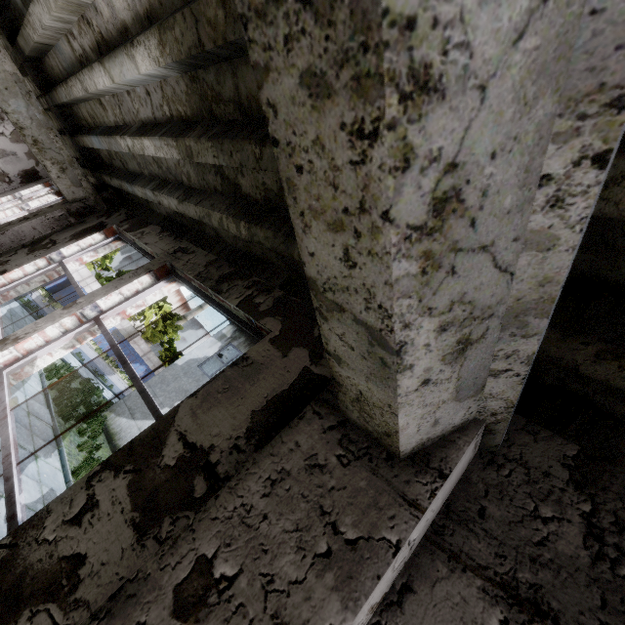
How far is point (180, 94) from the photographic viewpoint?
83.9 inches

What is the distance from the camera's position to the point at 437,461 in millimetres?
1029

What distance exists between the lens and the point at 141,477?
4.77 ft

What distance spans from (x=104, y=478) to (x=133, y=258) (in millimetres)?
75297

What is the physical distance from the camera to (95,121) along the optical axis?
3951mm

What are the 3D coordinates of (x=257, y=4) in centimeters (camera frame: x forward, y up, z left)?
(45, 44, 8)

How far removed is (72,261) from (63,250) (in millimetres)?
168

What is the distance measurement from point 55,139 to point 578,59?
19.6 feet

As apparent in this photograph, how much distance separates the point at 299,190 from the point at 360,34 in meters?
0.28

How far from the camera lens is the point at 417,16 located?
36 centimetres

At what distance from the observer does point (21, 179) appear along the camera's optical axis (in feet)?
28.6

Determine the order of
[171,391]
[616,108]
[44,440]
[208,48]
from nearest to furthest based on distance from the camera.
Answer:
[616,108] < [208,48] < [44,440] < [171,391]

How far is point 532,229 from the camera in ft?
2.08

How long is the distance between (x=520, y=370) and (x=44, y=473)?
10.9 metres

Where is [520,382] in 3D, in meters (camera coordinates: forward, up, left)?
(0.95, -0.21, -0.63)

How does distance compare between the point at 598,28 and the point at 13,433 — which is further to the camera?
the point at 13,433

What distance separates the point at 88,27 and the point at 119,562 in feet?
12.3

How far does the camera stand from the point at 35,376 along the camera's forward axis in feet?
39.0

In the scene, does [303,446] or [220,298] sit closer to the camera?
[303,446]

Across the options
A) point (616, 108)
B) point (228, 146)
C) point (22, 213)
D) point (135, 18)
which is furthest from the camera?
point (22, 213)

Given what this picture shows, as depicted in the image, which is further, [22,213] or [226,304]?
[22,213]

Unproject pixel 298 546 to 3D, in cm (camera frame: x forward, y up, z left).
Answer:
(93, -70, 4)

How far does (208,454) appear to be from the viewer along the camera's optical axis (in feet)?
4.83
